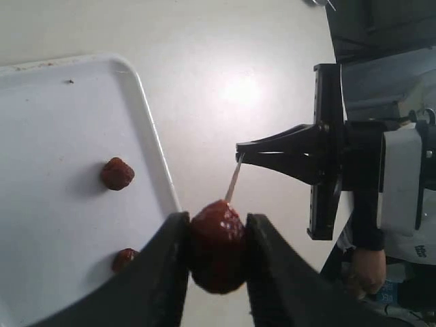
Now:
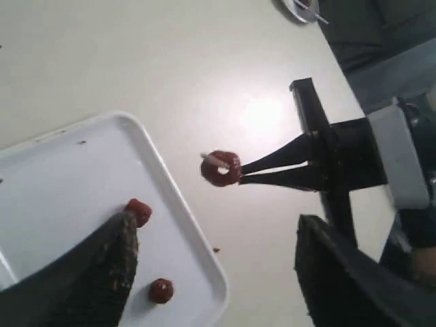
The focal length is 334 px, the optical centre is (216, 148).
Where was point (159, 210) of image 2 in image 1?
[140, 172]
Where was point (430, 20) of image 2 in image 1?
[417, 31]
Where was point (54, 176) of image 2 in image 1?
[31, 115]
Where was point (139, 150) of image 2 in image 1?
[130, 103]
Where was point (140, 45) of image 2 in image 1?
out of view
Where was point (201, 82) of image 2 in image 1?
[206, 42]
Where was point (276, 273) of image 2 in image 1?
hidden
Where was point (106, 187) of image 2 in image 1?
[88, 138]
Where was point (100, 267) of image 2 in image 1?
on the gripper
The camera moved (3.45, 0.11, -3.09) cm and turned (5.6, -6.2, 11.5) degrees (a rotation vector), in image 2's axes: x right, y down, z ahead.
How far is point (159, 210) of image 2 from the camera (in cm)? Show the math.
Same point in image 1: (140, 172)
Lens distortion: small
Without the rotation = (140, 172) rotated by (-5.6, 6.2, -11.5) degrees = (186, 215)
Parallax in x = 186 - 159 = 27 px
Pixels from centre = 186 - 216 = -30 px
Depth = (focal length · move right - pixels from centre · move ahead) / parallax = (334 · 3.45 - (-30) · (-3.09)) / 27 = (1152.3 - 92.7) / 27 = 1059.6 / 27 = 39.2 cm
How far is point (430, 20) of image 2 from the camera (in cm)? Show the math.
Same point in image 1: (417, 31)
Lens distortion: small
Without the rotation = (417, 31) rotated by (-5.6, 6.2, -11.5) degrees = (435, 18)
Parallax in x = 435 - 430 = 5 px, too small to triangulate
Depth ≈ 281.8 cm
